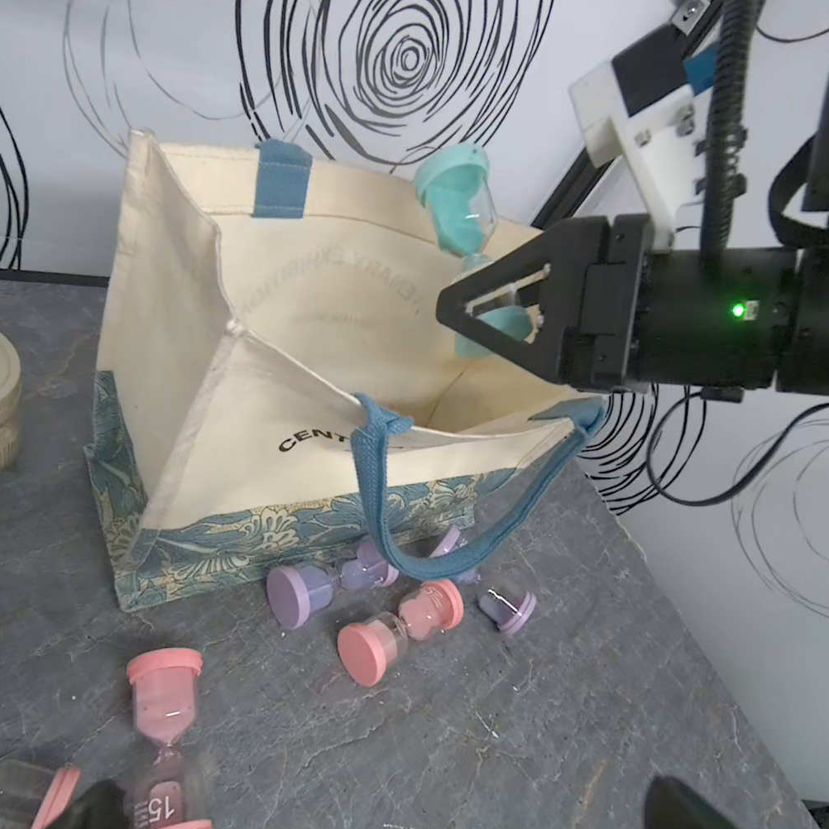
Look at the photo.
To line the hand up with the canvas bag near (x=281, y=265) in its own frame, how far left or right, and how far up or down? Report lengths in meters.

0.067 to the left, 0.042 up

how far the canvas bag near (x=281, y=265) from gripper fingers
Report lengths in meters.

0.335

